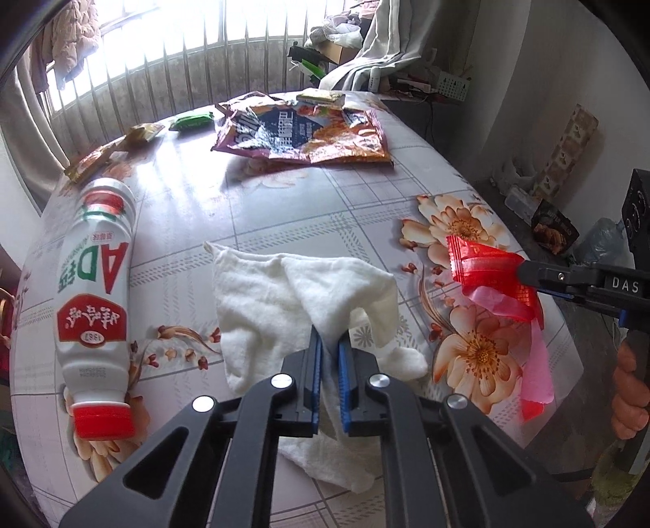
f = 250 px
How far away does the green packet at (191, 121) sit from the point where this was shot? [mm] Leave out the unit.
Answer: 296
How far back from the lens is the large flattened snack bag at (305, 134)? [mm] Leave out the unit.
Answer: 275
Which is nearer in depth, the small box at (321, 96) or the red wrapper at (492, 276)?
Answer: red wrapper
Which is the more faraway one, the table at (284, 211) or the spot at pixel (322, 283)?
Answer: table at (284, 211)
